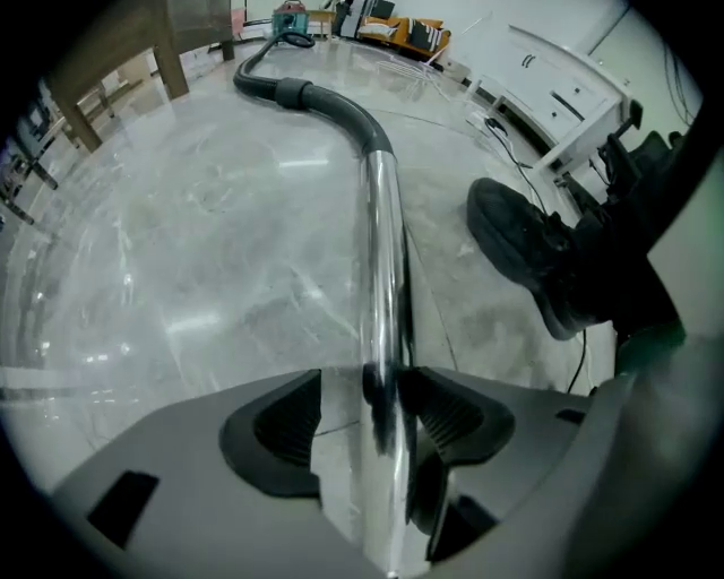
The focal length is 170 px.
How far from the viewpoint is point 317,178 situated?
5.87 inches

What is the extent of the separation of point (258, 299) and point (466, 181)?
303 mm

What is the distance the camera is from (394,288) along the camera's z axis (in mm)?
111

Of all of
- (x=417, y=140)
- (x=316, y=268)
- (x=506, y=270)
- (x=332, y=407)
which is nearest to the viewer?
(x=332, y=407)

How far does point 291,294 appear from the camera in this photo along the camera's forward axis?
0.379 ft

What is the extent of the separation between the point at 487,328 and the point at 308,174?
234mm

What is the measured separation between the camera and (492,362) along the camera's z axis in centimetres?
13.8

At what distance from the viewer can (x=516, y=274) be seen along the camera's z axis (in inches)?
6.20

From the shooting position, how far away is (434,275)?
148 mm

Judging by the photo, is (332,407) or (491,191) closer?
(332,407)

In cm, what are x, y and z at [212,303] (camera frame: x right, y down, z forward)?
(-11.1, 1.0, 10.0)

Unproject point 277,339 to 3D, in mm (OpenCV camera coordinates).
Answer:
(-59, 34, 105)

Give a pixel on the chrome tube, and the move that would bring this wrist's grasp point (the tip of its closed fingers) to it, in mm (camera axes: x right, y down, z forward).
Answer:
(384,261), offset (4, -72, 5)

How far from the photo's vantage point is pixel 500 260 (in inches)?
6.29

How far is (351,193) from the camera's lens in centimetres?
15.2

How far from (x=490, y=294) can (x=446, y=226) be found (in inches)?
3.42

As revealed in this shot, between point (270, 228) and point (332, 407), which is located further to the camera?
point (270, 228)

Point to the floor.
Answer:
(205, 261)

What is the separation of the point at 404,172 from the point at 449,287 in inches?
5.78
